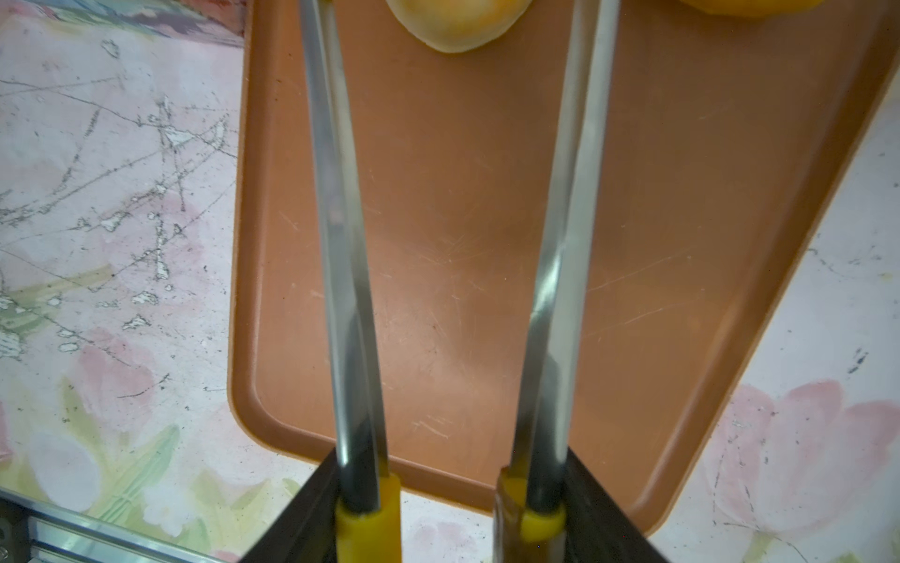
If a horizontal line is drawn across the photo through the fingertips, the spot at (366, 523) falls below it.
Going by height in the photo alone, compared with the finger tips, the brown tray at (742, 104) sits higher.
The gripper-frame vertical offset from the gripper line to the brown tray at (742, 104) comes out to 8.9 centimeters up.
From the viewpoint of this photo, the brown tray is 14.2 centimeters away.
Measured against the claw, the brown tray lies right.
